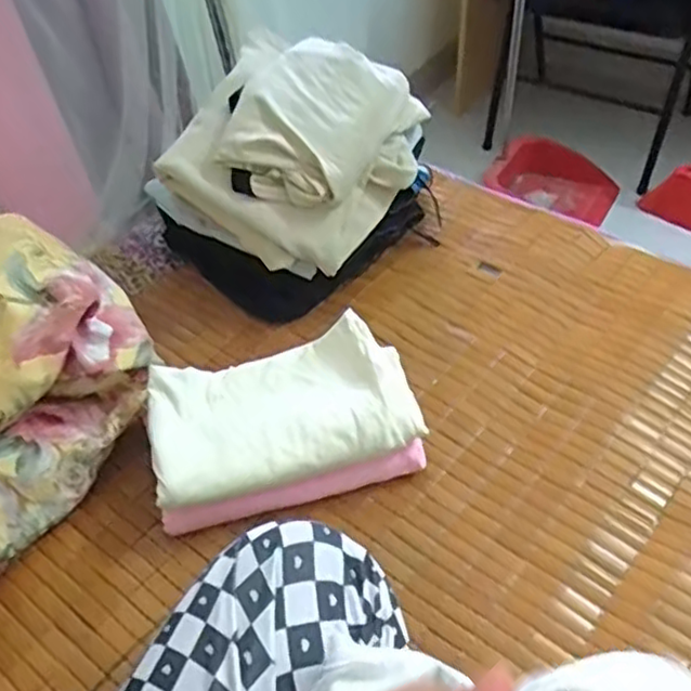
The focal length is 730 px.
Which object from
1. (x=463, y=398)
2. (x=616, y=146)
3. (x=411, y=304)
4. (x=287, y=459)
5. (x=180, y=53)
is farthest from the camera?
(x=616, y=146)

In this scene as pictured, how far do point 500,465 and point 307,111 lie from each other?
397 millimetres

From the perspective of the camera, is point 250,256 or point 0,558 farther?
point 250,256

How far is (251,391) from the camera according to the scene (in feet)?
2.207

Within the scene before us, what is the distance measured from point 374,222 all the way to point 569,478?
13.25 inches

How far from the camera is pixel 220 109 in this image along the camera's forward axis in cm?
76.6

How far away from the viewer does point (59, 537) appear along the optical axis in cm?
64.4

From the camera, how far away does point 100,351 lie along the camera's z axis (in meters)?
0.627

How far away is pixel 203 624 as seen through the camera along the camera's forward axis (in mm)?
449

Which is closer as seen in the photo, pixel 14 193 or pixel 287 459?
pixel 287 459

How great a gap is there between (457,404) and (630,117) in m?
1.541

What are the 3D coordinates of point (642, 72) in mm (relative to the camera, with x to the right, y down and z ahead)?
(755, -694, 1854)

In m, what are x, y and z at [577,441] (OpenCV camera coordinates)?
(0.220, 0.091, 0.692)

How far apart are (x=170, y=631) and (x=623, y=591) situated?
36.9cm

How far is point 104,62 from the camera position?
947 millimetres

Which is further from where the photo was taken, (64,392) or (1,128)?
(1,128)

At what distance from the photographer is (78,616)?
58.6 centimetres

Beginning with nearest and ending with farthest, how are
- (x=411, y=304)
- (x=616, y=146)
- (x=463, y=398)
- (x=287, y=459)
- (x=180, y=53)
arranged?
(x=287, y=459), (x=463, y=398), (x=411, y=304), (x=180, y=53), (x=616, y=146)

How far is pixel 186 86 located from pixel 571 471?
79.8cm

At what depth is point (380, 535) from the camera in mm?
631

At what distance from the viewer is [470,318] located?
0.803 m

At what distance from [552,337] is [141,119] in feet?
1.960

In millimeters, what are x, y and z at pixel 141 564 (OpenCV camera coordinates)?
(-173, 186, 619)
